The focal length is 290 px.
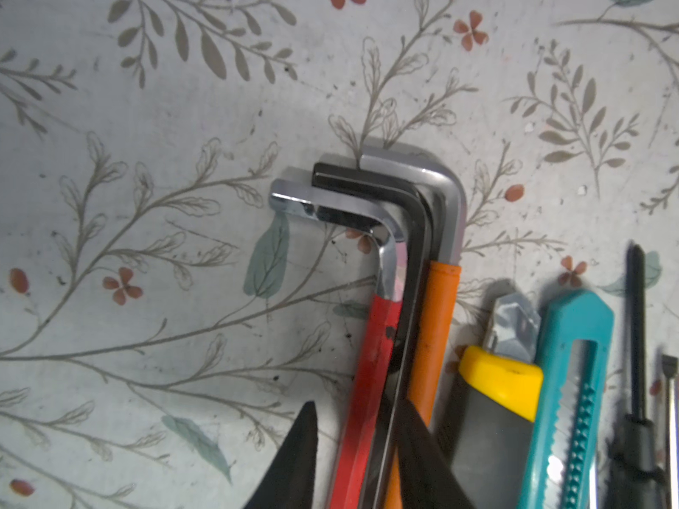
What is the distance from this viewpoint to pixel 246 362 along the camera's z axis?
10.9cm

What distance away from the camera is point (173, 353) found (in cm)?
10.8

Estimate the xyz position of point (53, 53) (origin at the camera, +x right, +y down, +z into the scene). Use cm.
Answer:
(-9.1, -6.0, 9.7)

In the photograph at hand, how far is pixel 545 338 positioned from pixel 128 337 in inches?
6.02

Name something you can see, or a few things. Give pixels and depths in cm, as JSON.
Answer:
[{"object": "hex keys", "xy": [412, 228], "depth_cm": 10.1}, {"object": "broad utility knife", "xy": [495, 396], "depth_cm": 10.0}, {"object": "slim snap-off knife", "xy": [575, 387], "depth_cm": 10.7}]

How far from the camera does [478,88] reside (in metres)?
0.100

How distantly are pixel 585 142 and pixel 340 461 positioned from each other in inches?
5.71

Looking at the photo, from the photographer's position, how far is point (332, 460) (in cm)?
11.4

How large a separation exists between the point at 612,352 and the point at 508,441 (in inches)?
2.33

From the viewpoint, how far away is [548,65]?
100 millimetres

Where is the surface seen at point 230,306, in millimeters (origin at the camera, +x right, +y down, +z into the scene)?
(-39, 18, 106)

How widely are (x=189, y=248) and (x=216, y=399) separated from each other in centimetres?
5.3

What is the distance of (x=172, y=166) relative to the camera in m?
0.101

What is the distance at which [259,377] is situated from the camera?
4.31 inches

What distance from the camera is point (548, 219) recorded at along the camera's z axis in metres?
0.106
